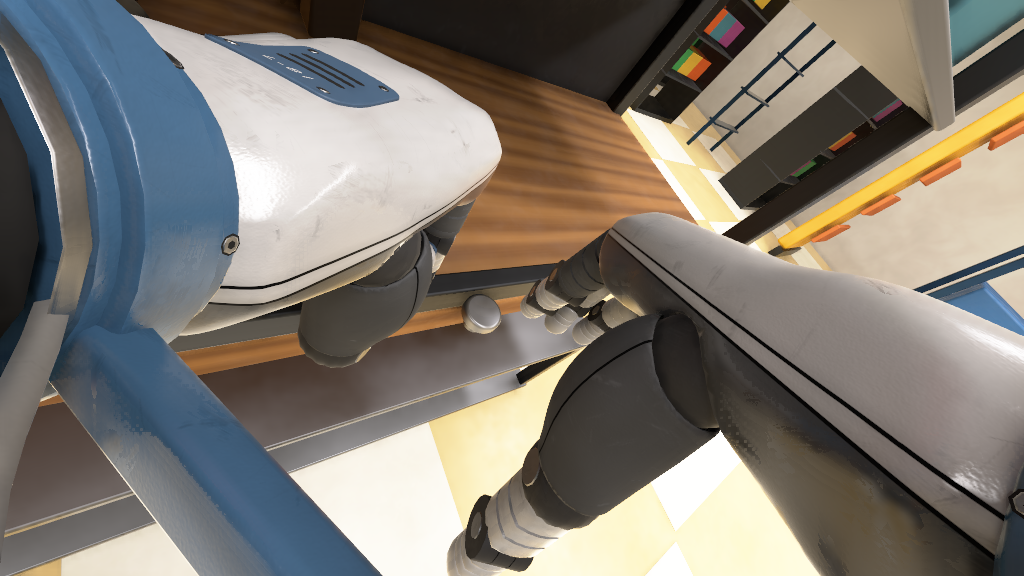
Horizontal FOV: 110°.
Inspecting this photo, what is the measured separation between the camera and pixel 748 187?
4163 mm

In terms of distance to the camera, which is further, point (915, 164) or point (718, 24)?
point (718, 24)

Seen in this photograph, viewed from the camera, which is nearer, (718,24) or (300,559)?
(300,559)

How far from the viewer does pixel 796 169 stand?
3.810 metres

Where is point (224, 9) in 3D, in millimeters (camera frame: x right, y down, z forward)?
(-334, -324, 423)

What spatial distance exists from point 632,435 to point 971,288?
445.9 cm

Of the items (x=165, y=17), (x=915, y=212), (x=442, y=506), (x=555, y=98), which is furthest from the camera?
(x=915, y=212)

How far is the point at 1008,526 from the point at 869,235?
646.3 cm

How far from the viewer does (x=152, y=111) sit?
47mm

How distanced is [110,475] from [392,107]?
0.686m

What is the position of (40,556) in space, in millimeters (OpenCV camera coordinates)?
(-848, 483, 654)

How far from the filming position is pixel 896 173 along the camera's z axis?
316.7 centimetres

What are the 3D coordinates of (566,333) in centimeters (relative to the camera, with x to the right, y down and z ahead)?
(15.7, 13.1, 104.9)

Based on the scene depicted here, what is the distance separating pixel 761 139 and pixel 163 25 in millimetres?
6887

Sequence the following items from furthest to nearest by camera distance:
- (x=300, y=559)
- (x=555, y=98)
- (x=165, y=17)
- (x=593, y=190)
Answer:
(x=555, y=98), (x=593, y=190), (x=165, y=17), (x=300, y=559)

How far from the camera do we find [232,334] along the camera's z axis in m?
0.245

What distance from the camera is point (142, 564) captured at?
749mm

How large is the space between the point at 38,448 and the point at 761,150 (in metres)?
5.197

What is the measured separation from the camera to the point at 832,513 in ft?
0.204

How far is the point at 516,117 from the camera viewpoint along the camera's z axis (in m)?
0.651

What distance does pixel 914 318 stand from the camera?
6.3 centimetres

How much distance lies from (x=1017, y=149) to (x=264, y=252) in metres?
6.542

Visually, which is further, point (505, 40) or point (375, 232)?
point (505, 40)
